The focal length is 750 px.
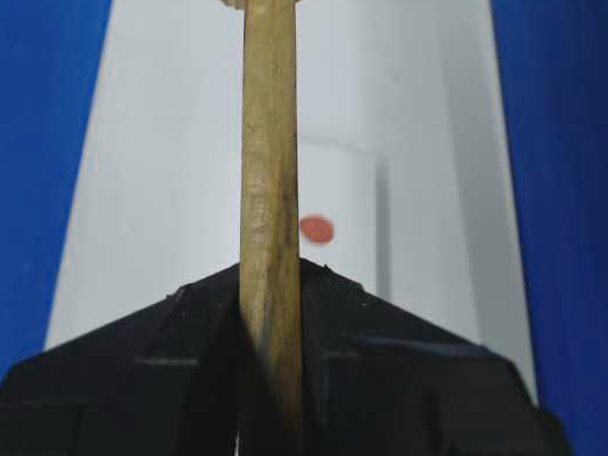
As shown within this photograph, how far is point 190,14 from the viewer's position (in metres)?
0.43

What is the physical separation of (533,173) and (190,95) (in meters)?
0.20

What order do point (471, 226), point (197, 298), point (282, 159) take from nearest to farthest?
point (197, 298)
point (282, 159)
point (471, 226)

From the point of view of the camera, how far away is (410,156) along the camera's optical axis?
1.366 feet

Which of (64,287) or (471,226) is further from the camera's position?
(471,226)

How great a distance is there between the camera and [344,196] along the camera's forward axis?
375 mm

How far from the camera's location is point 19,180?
0.36 metres

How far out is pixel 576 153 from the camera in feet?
1.46

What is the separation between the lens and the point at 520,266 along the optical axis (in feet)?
1.30

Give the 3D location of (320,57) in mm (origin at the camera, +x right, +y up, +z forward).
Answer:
(10, 98, 436)

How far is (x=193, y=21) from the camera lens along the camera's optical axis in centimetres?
42.7

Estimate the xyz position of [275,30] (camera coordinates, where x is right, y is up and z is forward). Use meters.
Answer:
(-0.006, 0.038, 0.146)

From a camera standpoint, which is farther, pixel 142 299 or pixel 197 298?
pixel 142 299

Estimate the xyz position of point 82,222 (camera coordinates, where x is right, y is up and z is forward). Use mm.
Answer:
(-105, 3, 354)

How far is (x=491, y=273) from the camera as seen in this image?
390 mm

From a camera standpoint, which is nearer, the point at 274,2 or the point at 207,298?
the point at 207,298

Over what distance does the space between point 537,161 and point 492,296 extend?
3.83 inches

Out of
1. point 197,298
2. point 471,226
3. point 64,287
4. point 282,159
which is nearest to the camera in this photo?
point 197,298

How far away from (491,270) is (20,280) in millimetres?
231

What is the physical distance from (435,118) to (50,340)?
9.53 inches

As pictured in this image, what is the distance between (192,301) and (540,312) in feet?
1.02

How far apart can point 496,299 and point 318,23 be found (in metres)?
0.19

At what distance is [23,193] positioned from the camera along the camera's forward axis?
1.173 feet
